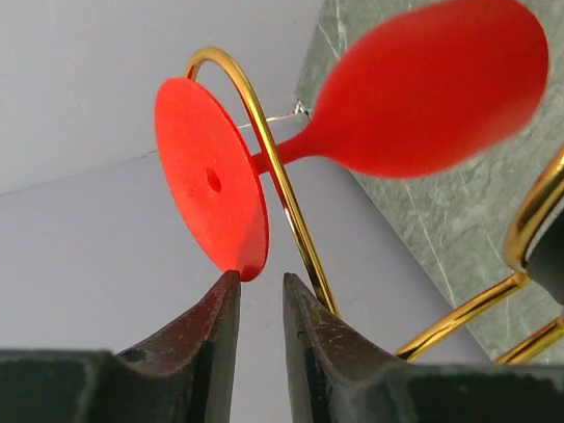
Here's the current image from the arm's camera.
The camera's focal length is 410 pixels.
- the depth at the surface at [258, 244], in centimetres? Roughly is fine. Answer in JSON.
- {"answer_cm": 13}
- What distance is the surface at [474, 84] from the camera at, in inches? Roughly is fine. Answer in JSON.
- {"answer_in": 7}
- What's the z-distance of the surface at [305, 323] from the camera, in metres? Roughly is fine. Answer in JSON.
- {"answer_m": 0.10}
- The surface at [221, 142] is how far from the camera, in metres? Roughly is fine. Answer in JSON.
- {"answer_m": 0.12}
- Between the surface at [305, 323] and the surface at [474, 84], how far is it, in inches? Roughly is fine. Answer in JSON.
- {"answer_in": 5}
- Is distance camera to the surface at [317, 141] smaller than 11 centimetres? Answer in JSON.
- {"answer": false}
